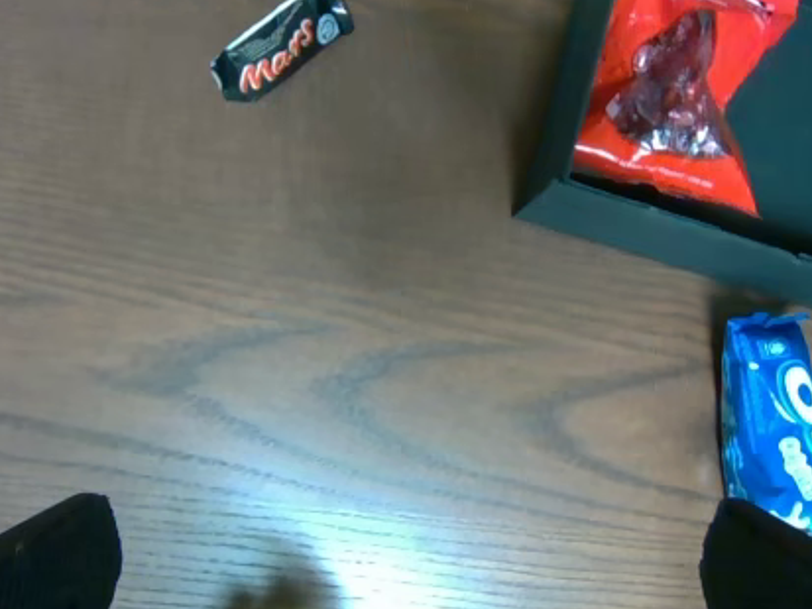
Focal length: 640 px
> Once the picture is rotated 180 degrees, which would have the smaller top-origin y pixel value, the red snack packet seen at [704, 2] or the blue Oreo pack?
the blue Oreo pack
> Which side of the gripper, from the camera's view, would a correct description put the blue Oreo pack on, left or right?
right
